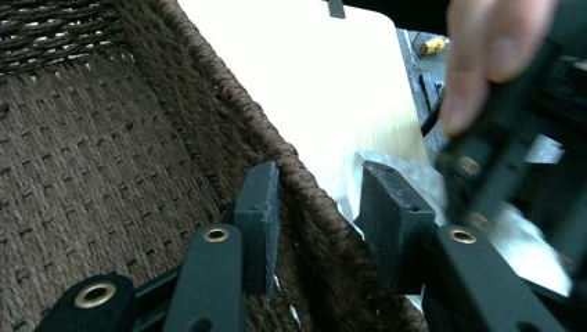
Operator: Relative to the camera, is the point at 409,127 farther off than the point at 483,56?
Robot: yep
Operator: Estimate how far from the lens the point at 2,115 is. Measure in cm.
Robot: 22.0
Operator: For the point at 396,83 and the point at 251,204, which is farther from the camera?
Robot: point at 396,83
